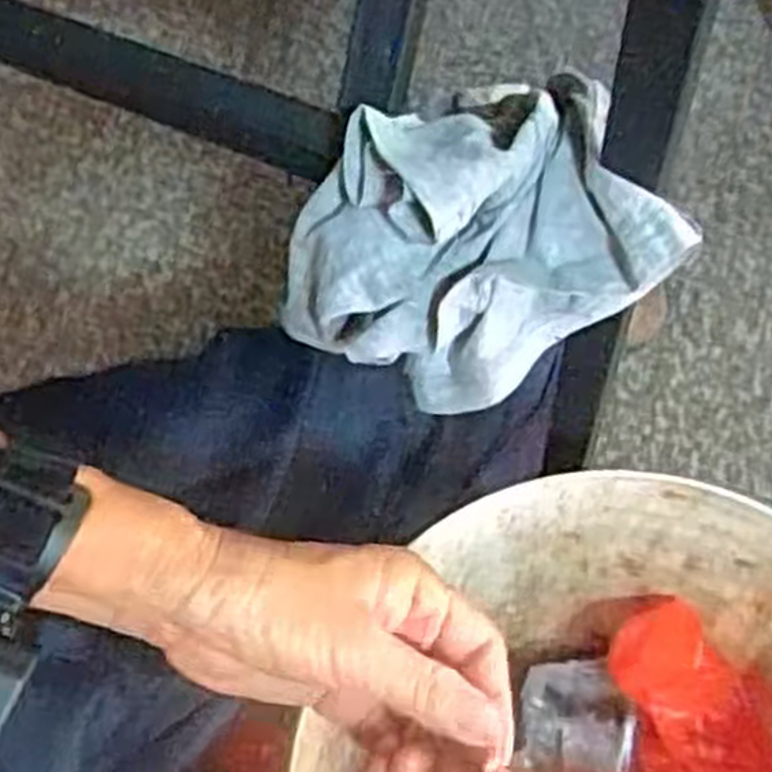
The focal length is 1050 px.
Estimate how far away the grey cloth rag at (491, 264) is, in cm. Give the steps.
Opposite edges: (286, 335), (610, 98)
True size: about 17.0 cm
Size in pixels = sqrt((610 - 286)^2 + (335 - 98)^2) = 401 px
Distance from the camera = focal length * true size / size in pixels = 1050 * 17.0 / 401 = 44.5 cm
